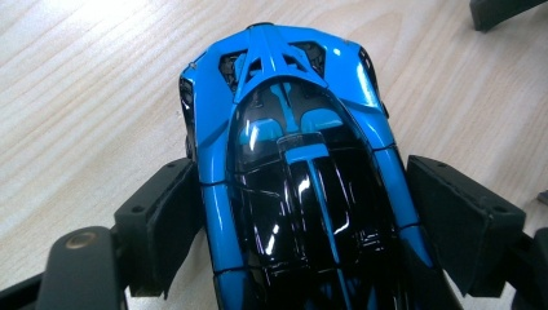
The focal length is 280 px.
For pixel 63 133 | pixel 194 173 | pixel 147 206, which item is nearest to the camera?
pixel 147 206

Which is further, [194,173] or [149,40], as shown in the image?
[149,40]

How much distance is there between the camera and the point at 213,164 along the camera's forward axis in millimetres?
78

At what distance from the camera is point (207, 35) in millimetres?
128

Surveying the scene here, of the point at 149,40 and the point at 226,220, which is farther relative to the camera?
the point at 149,40

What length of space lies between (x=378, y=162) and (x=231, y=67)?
0.053 meters

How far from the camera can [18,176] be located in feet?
0.346

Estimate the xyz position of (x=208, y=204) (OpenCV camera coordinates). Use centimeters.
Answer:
(-1.8, 1.3, 7.5)

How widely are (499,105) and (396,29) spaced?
57mm

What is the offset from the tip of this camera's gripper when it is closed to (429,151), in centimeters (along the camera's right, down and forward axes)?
(5.4, -0.9, 0.1)

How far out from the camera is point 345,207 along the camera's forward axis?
2.74 inches

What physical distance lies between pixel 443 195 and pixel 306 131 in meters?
0.038

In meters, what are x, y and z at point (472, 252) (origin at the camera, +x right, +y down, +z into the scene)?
(0.043, 0.021, 0.060)

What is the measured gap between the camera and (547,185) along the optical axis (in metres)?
0.112

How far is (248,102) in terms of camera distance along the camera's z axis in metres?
0.082

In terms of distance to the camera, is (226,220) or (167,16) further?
(167,16)

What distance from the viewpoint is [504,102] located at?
0.123 metres

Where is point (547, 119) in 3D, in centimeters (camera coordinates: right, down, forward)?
(11.9, -1.6, 12.1)

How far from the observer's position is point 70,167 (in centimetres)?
10.7

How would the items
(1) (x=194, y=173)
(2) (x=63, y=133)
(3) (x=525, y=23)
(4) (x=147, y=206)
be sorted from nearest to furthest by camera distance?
(4) (x=147, y=206)
(1) (x=194, y=173)
(2) (x=63, y=133)
(3) (x=525, y=23)

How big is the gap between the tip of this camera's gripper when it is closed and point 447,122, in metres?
0.068

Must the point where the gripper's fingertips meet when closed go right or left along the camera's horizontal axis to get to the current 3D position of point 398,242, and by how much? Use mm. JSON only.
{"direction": "right", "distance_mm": 22}

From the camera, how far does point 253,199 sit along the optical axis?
0.071 meters

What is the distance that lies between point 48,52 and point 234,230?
4.75 inches

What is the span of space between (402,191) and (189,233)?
0.061 meters

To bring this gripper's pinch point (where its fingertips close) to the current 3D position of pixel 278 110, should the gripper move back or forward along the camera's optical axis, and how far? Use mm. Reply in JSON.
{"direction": "back", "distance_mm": 33}
